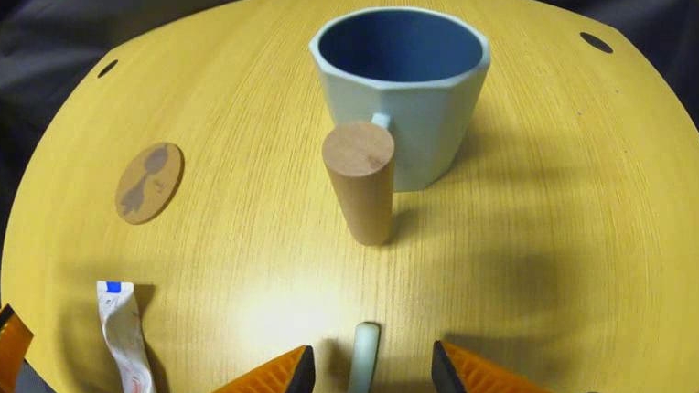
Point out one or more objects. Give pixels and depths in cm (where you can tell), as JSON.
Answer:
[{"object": "round brown coaster", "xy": [149, 182], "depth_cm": 21.7}, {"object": "light blue cup", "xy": [403, 96], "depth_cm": 10.2}, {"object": "white toothpaste tube", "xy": [124, 346]}, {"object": "wooden desktop", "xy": [605, 209], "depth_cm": 15.8}]

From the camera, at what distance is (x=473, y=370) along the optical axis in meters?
0.096

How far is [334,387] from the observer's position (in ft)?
0.451

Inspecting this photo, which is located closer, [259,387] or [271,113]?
[259,387]

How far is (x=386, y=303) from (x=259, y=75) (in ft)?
0.832

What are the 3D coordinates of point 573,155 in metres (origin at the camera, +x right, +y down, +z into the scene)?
(0.174, -0.042, 0.181)

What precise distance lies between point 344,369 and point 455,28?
219 millimetres

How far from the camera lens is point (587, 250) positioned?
148 millimetres

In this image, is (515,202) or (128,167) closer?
(515,202)

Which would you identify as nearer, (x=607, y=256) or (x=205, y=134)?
(x=607, y=256)

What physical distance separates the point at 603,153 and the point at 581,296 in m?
0.142

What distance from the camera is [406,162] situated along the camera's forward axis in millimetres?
147

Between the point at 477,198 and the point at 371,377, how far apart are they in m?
0.140

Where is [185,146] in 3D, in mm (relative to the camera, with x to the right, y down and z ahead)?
(-147, -54, 231)

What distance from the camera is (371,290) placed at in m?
0.162

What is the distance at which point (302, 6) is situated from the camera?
0.324 m

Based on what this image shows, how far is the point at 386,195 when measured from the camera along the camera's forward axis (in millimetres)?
103

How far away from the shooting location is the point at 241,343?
0.512 ft
